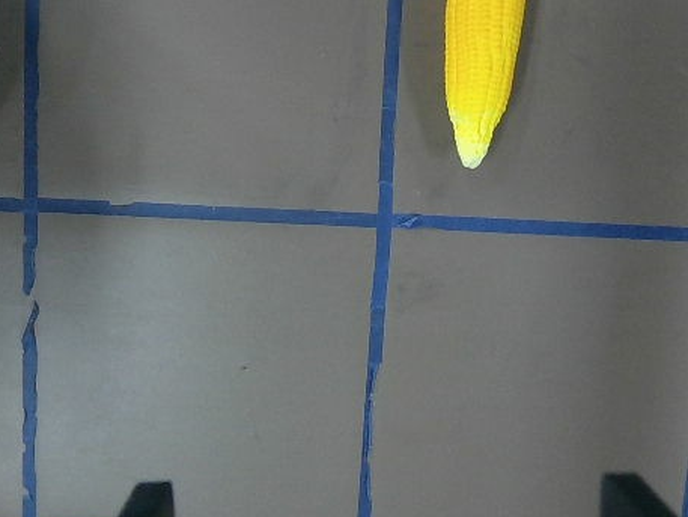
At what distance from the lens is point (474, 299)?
49.0 centimetres

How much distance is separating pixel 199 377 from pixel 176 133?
171 millimetres

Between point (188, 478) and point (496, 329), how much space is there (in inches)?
9.59

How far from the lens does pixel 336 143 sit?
0.473 meters

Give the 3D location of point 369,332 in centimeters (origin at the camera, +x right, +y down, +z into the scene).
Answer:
(1.8, 5.2, 49.1)

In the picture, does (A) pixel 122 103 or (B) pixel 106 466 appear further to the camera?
(B) pixel 106 466

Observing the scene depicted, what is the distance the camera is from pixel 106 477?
0.502 m

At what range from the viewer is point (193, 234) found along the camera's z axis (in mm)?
479

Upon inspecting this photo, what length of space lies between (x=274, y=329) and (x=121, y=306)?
0.108 m

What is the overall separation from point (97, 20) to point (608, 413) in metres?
0.445

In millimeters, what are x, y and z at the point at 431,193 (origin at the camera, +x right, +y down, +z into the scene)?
(60, -44, 479)

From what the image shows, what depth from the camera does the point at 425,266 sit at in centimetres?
48.6

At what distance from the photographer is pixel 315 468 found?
505 mm

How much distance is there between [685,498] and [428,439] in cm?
19.4

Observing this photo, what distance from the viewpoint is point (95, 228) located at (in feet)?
1.563

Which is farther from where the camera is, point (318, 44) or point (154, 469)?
point (154, 469)

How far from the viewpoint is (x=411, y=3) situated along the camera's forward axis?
0.461 m

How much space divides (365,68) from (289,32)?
55mm

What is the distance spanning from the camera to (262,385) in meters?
0.495

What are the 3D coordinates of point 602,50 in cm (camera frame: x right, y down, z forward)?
(17.3, -13.9, 46.8)
